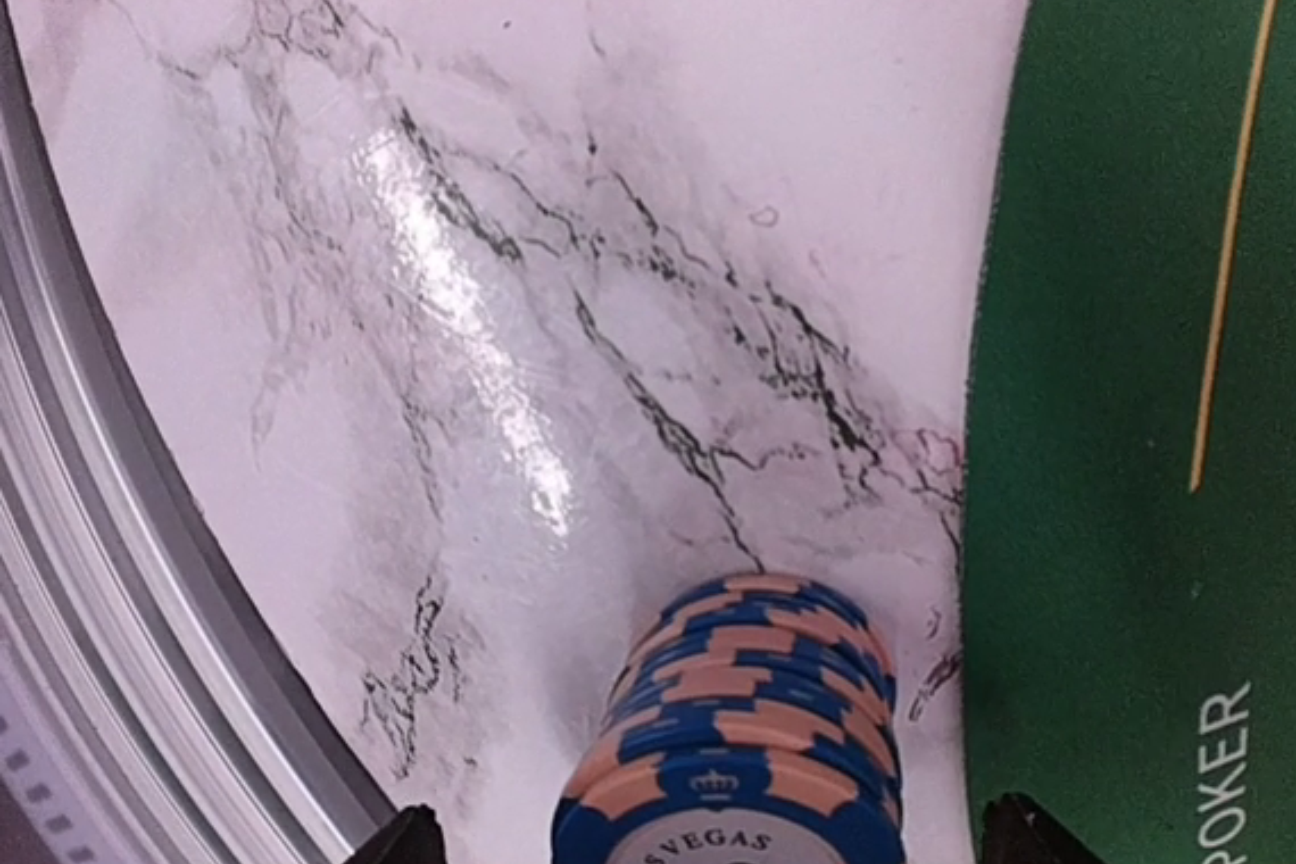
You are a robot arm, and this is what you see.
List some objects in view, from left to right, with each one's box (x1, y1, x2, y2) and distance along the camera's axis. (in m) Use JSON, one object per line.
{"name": "blue poker chip", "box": [603, 659, 894, 741], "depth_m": 0.084}
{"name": "blue poker chip", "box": [607, 675, 900, 775], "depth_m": 0.083}
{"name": "blue poker chip", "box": [607, 625, 894, 716], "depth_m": 0.091}
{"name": "blue poker chip", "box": [614, 698, 903, 816], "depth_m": 0.075}
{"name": "blue poker chip", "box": [628, 596, 896, 709], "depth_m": 0.101}
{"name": "blue poker chip", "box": [659, 575, 869, 630], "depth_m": 0.109}

